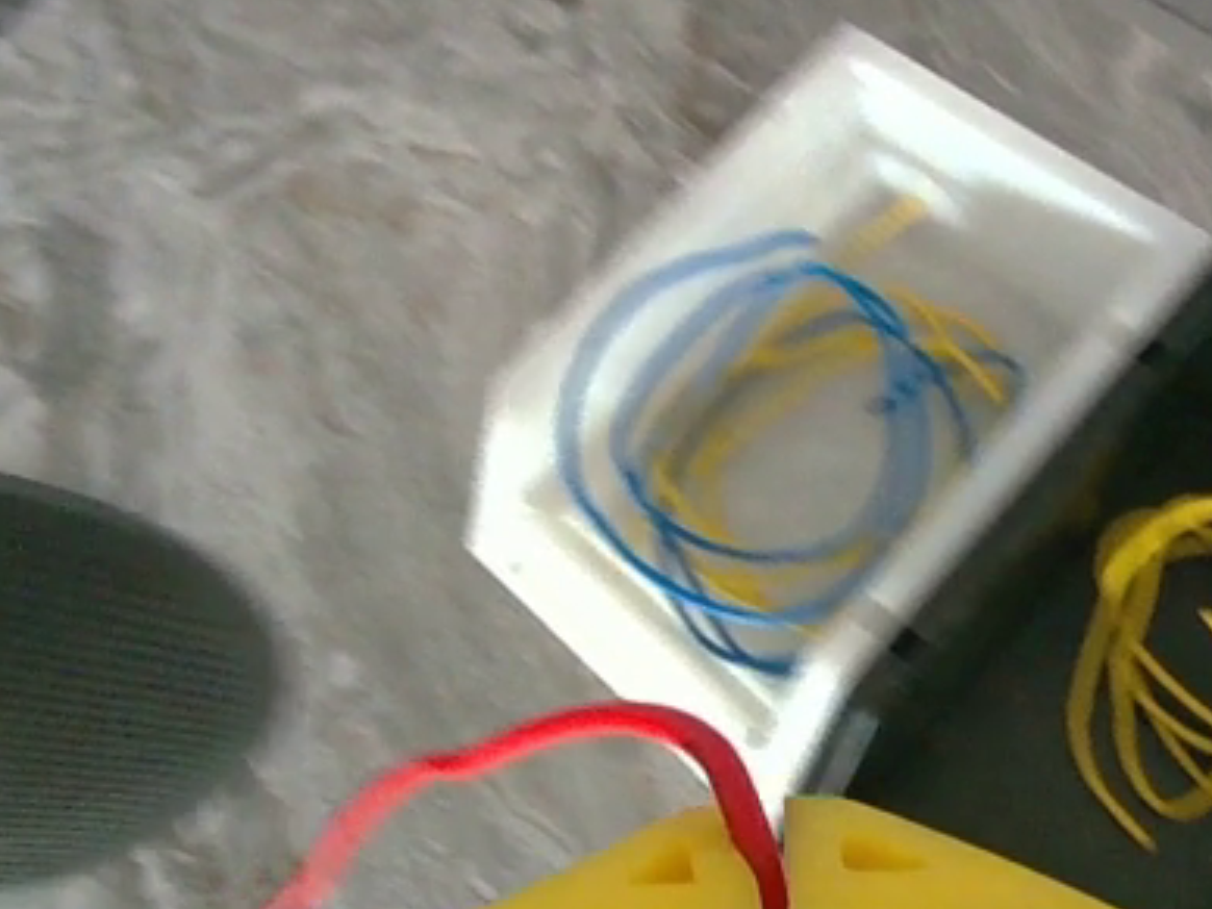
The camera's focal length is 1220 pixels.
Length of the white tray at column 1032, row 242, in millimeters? 186 mm
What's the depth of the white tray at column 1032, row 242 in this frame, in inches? 13.4 in
